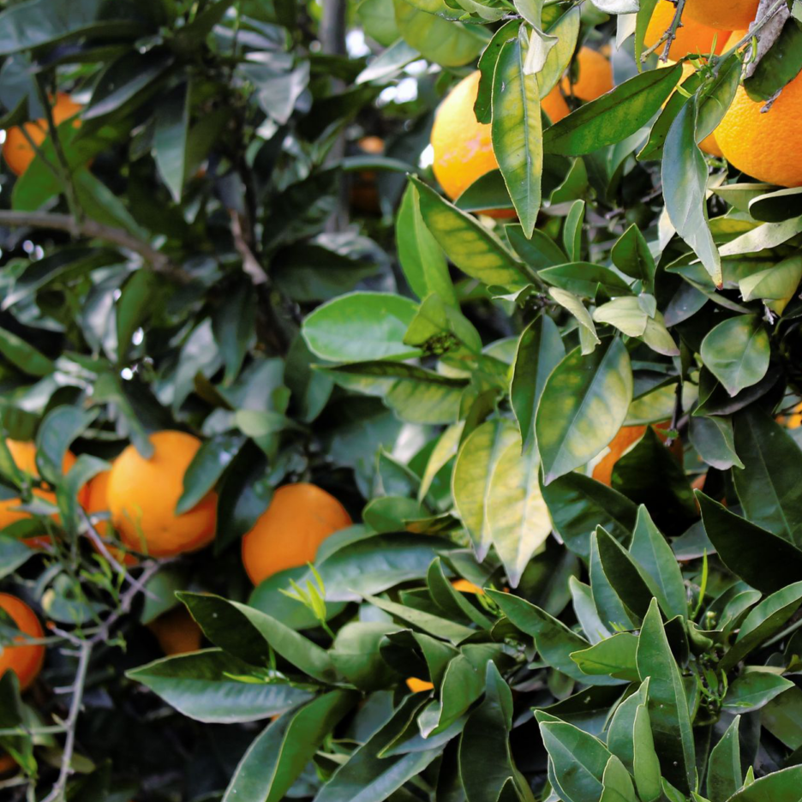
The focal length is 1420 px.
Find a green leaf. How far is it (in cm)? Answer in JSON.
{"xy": [518, 134], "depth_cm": 62.7}
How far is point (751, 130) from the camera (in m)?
0.631
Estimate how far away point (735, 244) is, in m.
0.662
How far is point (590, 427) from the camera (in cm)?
68.7
